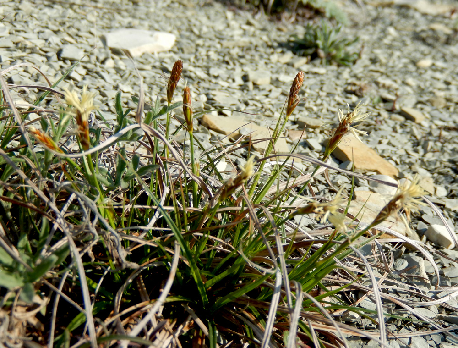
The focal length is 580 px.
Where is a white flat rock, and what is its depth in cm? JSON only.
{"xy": [139, 41], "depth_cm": 37.1}
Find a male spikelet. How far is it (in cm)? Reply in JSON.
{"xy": [81, 113], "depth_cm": 17.0}
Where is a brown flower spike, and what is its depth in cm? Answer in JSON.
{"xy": [294, 93], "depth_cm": 19.7}
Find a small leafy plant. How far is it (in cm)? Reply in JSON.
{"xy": [326, 45], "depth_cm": 42.2}
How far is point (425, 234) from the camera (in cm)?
26.6
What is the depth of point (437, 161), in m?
0.323
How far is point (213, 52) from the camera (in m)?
0.399
